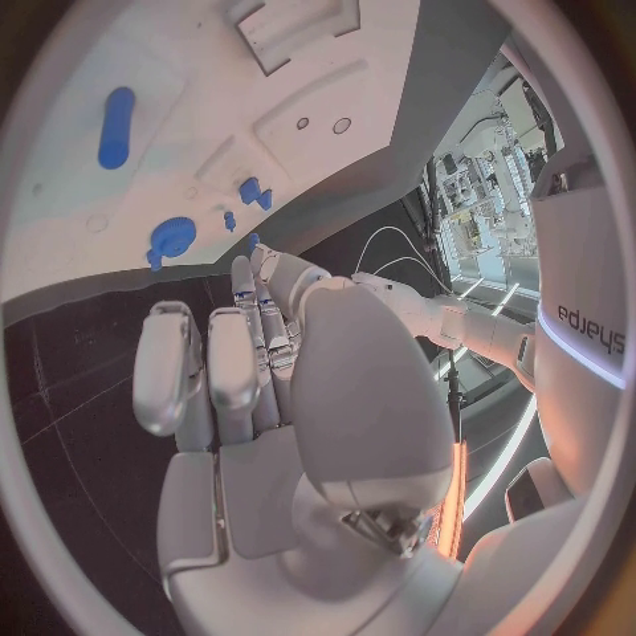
From where this photo was taken, how far away is the surface at column 455, row 227? In millimeters, please. Answer in JSON. -> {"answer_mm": 2449}
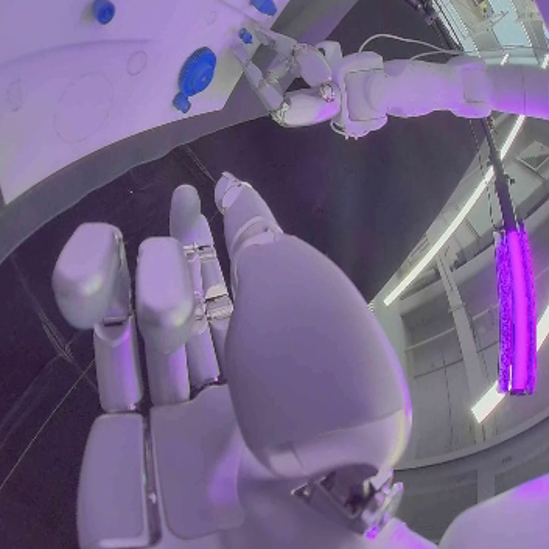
From where this photo was taken, how far away is the surface at column 202, row 56? In millimeters, please. Answer in JSON. -> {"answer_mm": 197}
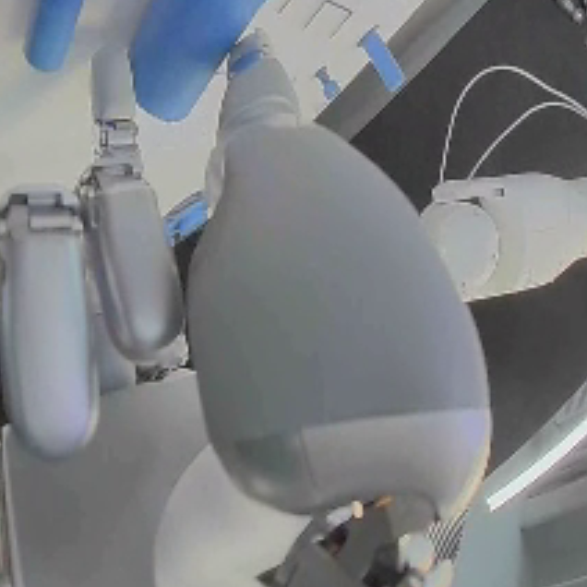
From where this photo was taken, how far away is the surface at column 236, row 23? In millimeters, please. Answer in JSON. -> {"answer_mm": 103}
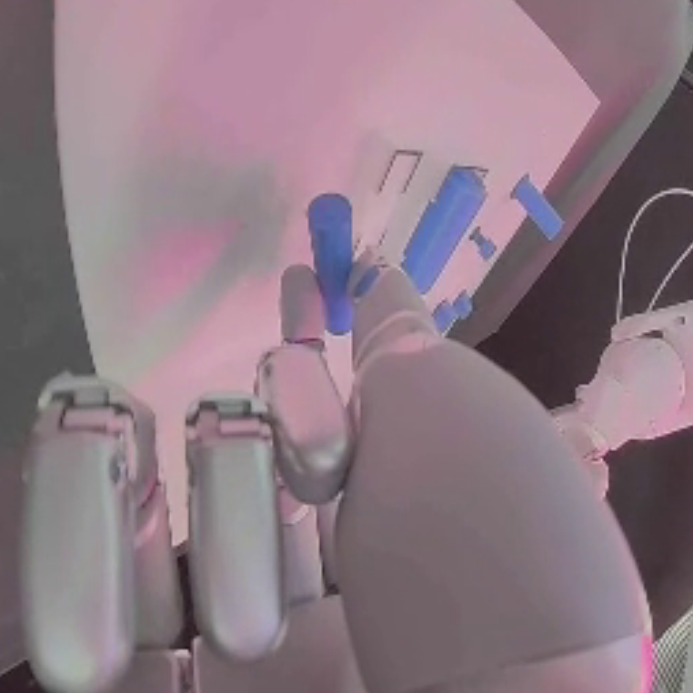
From where this photo was taken, how far away is the surface at column 511, row 34? In millimeters, please. Answer in JSON. -> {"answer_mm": 145}
